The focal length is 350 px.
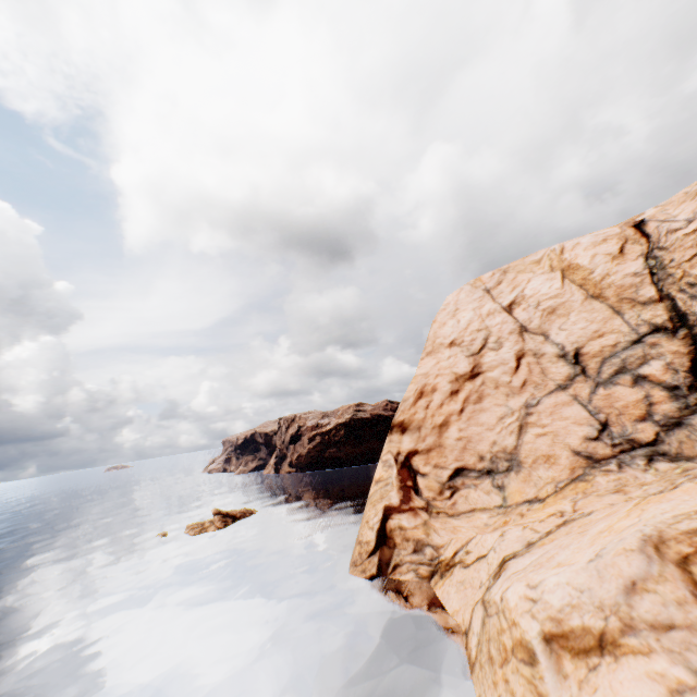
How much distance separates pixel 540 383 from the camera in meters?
32.6

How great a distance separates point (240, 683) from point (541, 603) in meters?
15.5

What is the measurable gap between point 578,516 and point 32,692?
32.3 meters

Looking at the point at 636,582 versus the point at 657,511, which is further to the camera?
the point at 657,511

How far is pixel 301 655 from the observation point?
1916 centimetres

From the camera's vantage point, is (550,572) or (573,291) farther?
(573,291)

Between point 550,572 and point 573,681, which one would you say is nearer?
point 573,681

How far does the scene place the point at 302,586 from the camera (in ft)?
89.2

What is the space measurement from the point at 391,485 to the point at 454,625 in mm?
13656

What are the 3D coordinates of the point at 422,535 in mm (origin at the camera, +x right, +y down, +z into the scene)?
(5890, 14964, 27922)

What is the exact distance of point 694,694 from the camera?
28.5 feet

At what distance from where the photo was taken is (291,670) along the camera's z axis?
711 inches

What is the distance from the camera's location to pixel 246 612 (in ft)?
80.5

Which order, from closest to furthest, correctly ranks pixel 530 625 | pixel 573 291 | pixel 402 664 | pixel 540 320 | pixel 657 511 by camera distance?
pixel 530 625, pixel 657 511, pixel 402 664, pixel 573 291, pixel 540 320

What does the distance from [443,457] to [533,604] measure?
22.9 metres

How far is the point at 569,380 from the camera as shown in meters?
30.9

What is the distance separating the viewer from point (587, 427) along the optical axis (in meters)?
27.8

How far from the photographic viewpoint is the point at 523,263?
40969 mm

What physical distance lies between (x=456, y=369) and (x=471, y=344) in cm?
339

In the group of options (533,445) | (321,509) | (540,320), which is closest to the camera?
(533,445)

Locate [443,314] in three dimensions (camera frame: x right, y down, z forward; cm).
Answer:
(1230, -443, 4497)

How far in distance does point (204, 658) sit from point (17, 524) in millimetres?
88367

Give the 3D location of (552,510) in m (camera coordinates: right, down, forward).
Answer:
(13.90, 11.01, 23.72)
